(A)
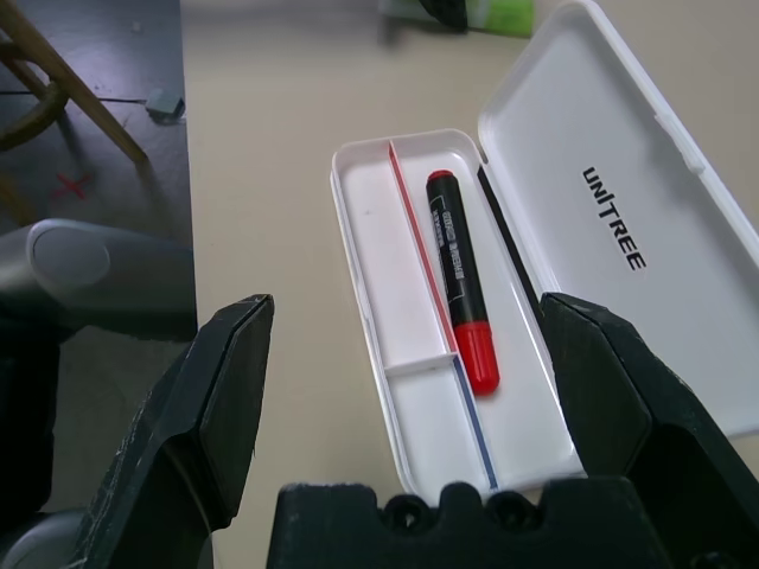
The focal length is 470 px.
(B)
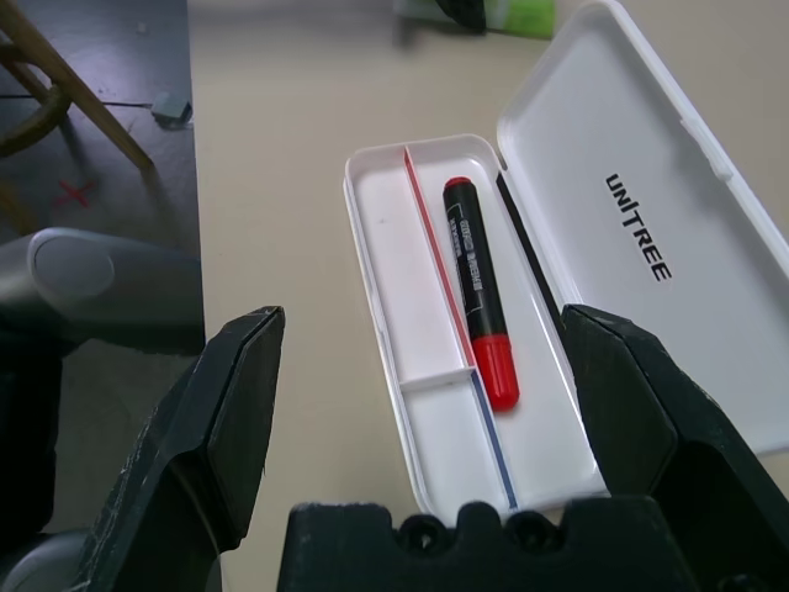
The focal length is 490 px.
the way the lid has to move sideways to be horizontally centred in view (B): left.
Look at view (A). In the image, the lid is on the right.
